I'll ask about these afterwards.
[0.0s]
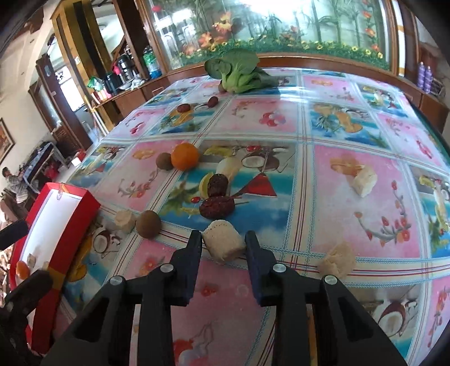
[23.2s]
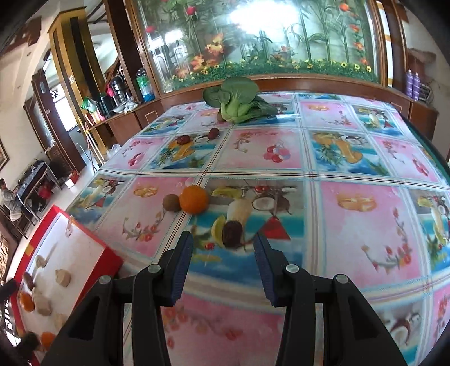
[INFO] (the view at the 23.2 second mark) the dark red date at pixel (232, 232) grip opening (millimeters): 18
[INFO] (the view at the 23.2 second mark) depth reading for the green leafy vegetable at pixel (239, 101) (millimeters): 317
